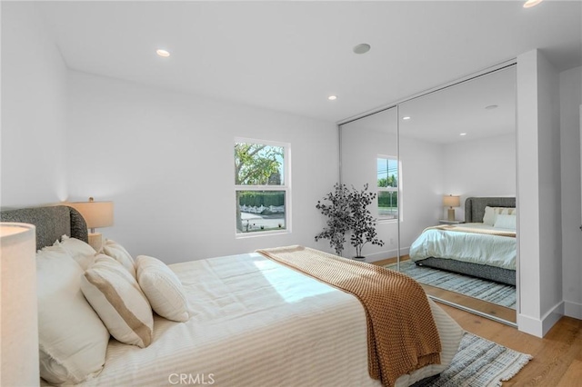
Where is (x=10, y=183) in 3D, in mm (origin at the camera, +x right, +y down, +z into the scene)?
(-1438, -54, 1331)

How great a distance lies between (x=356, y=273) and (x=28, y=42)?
2.63m

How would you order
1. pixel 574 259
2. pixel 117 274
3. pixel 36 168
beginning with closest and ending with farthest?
pixel 117 274 < pixel 36 168 < pixel 574 259

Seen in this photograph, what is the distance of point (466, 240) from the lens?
9.71 feet

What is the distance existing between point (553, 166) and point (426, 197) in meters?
1.16

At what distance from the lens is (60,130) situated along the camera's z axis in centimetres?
228

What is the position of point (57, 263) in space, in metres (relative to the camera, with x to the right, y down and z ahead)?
(-1.05, 0.32, 1.17)

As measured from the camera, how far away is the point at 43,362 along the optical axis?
834mm

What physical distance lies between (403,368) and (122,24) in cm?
296

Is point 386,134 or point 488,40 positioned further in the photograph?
point 386,134

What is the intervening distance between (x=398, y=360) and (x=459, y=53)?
2.52 m

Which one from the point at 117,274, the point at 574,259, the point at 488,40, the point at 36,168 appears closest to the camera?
the point at 117,274

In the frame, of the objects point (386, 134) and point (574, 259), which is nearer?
point (574, 259)

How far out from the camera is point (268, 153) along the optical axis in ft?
13.1

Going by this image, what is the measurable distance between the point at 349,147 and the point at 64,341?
4.12 m

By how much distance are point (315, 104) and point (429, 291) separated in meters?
2.85

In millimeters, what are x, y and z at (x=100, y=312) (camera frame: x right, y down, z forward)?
(-791, 496, 1077)

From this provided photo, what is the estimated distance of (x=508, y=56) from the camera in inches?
93.7

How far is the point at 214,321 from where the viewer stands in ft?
4.27

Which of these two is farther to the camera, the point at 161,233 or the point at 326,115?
the point at 326,115

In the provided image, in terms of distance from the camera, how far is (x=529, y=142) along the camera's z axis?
2.29 m

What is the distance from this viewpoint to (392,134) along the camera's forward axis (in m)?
3.60

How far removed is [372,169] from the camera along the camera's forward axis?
12.7 feet
